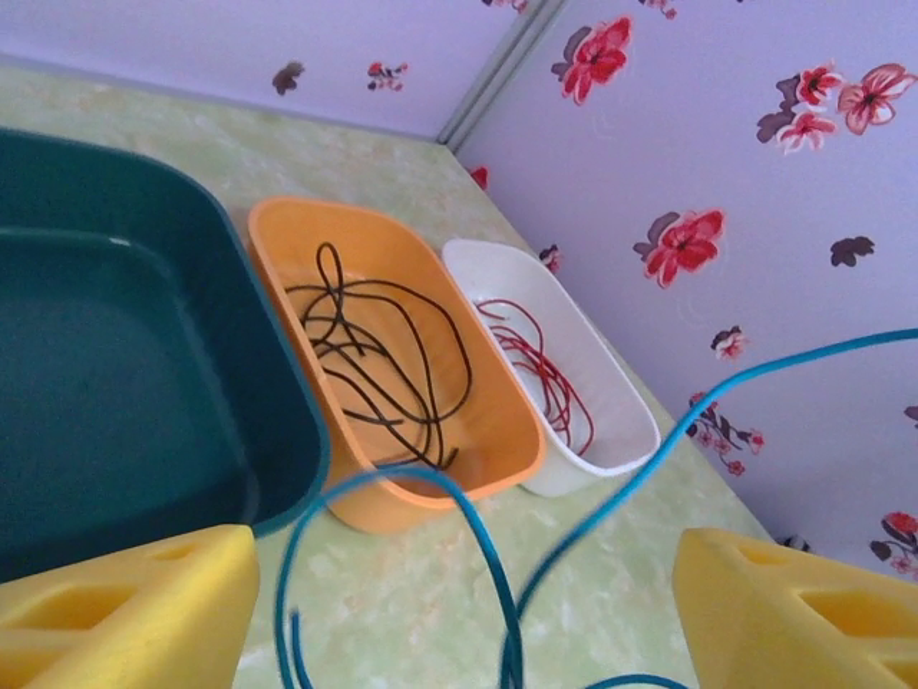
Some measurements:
[request] Along the gripper's forward direction, how far do the fingertips have left to the orange tray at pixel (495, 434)? In mm, please. Answer in JSON.
[reply] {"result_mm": 267}
[request] Report the distance the dark teal plastic tub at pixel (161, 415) lies ahead of the fingertips along the gripper's heading. In mm, please. Answer in JSON.
[reply] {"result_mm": 175}
[request] Estimate how far the dark teal plastic tub sits to the left or right of the gripper tips. In mm, please. Answer in JSON. Use signs: + is right.
[reply] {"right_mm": -167}
[request] Compute the lateral displacement of the orange tray from the center of the fingertips. In mm, please. Answer in JSON. Count right as positive.
[reply] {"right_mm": 21}
